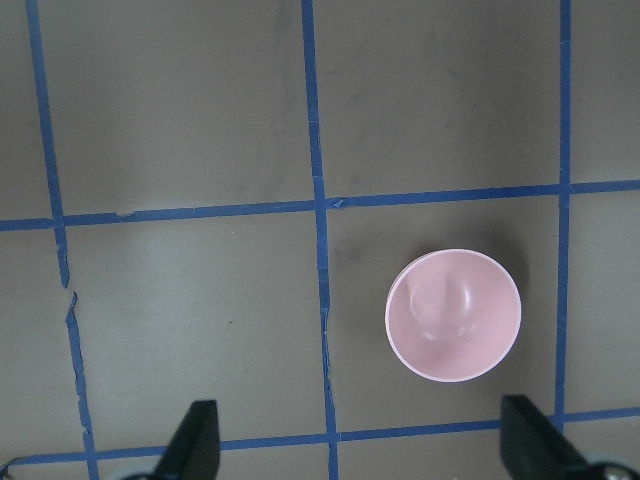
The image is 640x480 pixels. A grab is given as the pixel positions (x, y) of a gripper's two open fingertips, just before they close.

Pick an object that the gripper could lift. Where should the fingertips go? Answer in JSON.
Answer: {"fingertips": [[444, 308], [499, 254]]}

